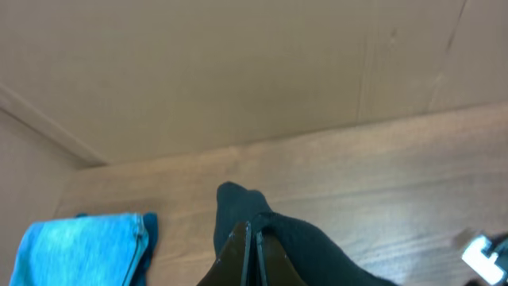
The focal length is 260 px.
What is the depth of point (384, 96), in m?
0.529
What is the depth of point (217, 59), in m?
0.450
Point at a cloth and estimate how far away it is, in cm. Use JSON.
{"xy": [83, 250], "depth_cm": 47.6}
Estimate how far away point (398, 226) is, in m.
0.453
